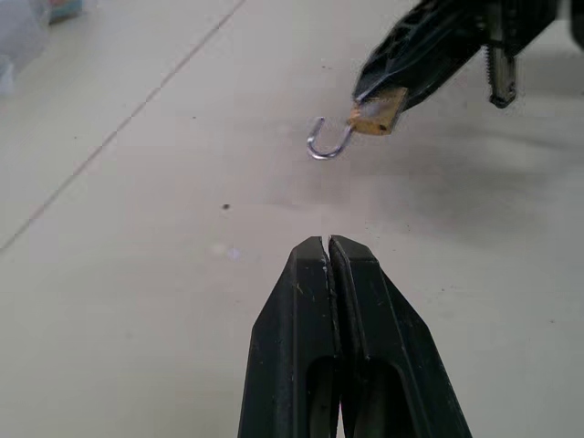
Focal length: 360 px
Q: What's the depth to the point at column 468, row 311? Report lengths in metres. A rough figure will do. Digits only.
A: 0.15
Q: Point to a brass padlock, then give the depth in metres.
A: column 376, row 110, 0.16 m
